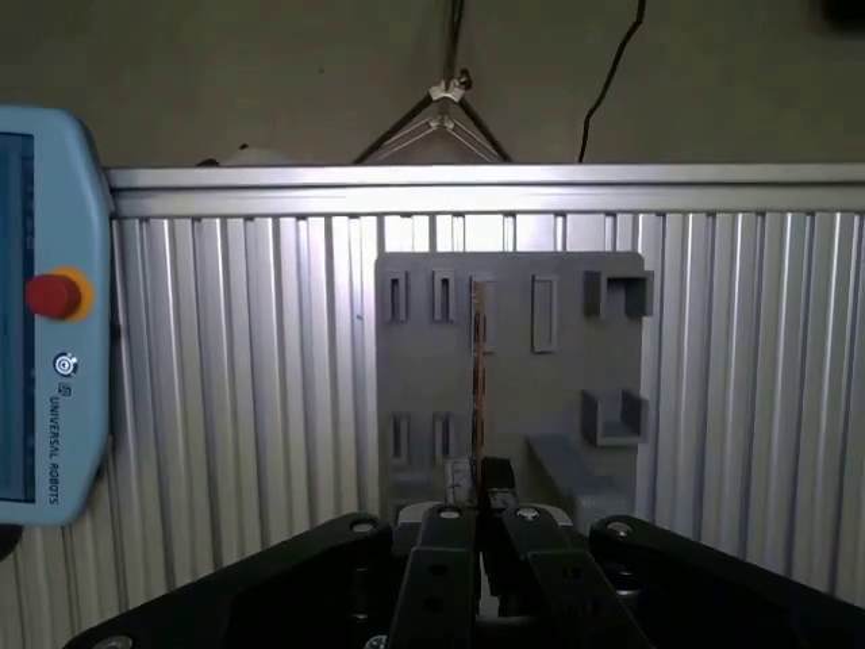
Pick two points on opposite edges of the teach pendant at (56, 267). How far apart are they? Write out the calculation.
True size ≈ 29.0 cm
Edges: (56, 111), (56, 525)
Apparent size = 525 - 111 = 414 px
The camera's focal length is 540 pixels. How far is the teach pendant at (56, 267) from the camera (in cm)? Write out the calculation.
Distance from the camera = focal length · true size / apparent size = 540 · 29.0 / 414 = 37.8 cm
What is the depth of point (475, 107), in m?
1.16
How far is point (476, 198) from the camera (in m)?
0.41
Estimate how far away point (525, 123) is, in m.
1.16
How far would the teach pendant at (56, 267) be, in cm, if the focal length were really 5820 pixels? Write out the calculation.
Distance from the camera = focal length · true size / apparent size = 5820 · 29.0 / 414 = 407.7 cm
